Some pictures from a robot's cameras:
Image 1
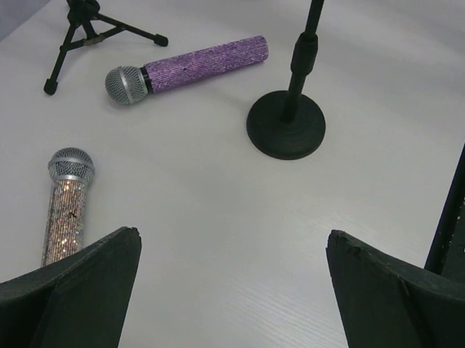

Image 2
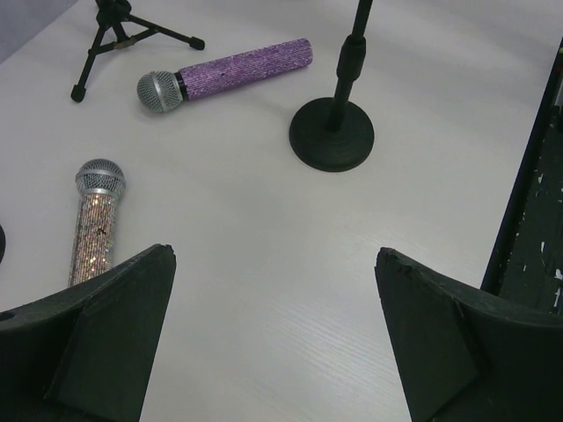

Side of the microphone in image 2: left.
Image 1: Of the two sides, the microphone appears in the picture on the left.
